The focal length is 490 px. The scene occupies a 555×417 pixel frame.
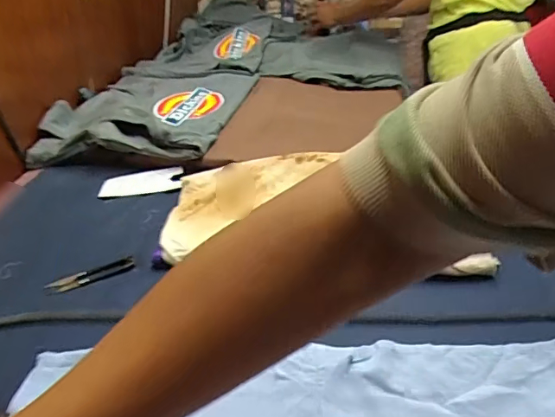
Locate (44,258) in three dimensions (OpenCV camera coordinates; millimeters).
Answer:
(-293, 63, 610)

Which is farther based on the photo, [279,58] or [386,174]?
[279,58]

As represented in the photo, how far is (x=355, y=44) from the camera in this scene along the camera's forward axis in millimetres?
1426

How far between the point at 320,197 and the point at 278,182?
0.482m

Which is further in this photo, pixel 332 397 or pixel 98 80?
pixel 98 80

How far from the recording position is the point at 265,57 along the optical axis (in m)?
1.253

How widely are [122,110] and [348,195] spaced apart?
71.8 cm

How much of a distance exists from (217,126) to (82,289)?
41.7 centimetres

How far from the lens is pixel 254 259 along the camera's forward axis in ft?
0.720

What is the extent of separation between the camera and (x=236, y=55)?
1.332 m

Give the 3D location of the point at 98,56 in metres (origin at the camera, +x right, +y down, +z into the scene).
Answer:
(-0.433, -0.368, 1.178)

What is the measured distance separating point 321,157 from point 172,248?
0.935 feet

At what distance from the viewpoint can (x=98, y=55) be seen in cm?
117.5

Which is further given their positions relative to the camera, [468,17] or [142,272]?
[468,17]

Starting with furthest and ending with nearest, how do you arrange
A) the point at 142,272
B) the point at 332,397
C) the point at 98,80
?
the point at 98,80 > the point at 142,272 > the point at 332,397

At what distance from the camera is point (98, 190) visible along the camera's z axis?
75.5cm

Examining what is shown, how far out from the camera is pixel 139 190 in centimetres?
76.7

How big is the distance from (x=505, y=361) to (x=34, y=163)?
771mm

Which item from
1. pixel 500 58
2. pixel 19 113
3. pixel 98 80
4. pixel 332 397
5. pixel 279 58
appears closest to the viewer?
pixel 500 58

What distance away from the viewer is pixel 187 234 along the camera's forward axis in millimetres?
599

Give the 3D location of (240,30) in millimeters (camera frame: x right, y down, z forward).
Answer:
(-112, -542, 1481)

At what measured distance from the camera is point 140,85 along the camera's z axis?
1.110 metres

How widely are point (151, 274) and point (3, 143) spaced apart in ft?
1.296
